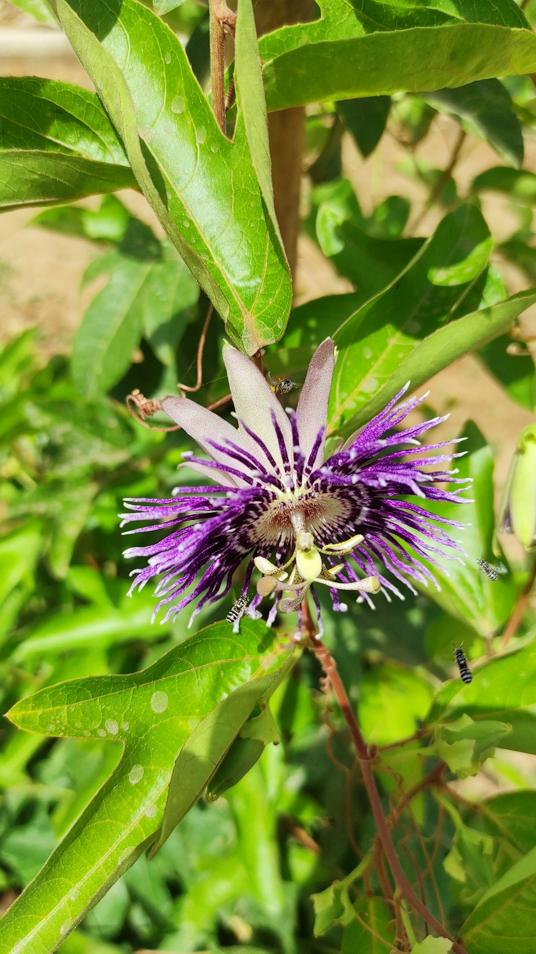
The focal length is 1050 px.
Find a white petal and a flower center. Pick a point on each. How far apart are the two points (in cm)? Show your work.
White petal: pixel (257, 403), depth: about 24.1 cm
Flower center: pixel (300, 517), depth: about 25.4 cm
Difference across the image: about 2.9 cm
Depth difference = 25.4 - 24.1 = 1.3 cm
Distance = sqrt(difference across the image^2 + depth difference^2) = sqrt(2.9^2 + 1.3^2) = 3.2 cm
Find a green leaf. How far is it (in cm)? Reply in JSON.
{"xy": [408, 317], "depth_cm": 28.5}
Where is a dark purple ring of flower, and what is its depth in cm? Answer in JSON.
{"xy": [293, 499], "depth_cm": 25.5}
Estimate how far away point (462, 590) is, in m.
0.343
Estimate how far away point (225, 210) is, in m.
0.244
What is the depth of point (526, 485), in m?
0.294
